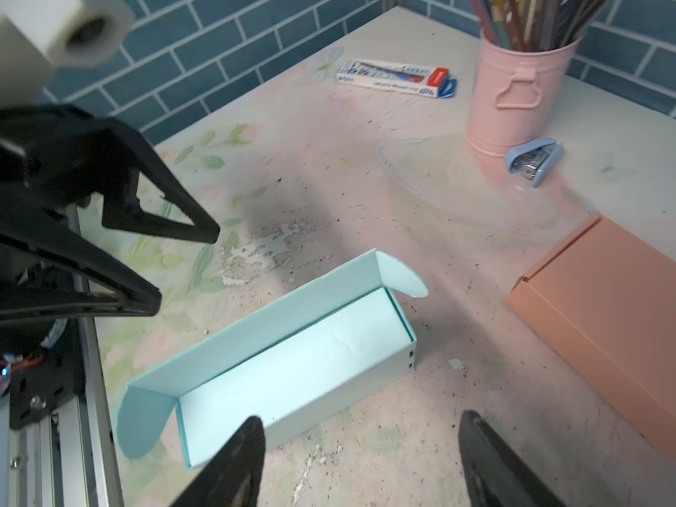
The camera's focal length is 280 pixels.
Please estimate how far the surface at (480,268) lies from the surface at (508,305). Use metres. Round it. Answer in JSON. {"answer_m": 0.04}
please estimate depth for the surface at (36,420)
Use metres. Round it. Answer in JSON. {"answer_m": 0.31}
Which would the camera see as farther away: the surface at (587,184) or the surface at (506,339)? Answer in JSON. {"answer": "surface at (587,184)"}
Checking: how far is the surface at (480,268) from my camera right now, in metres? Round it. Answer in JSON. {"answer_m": 0.29}
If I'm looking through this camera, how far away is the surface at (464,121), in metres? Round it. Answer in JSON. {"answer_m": 0.41}
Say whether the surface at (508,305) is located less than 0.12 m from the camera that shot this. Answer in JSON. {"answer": false}
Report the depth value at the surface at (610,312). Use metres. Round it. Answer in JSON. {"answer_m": 0.21}
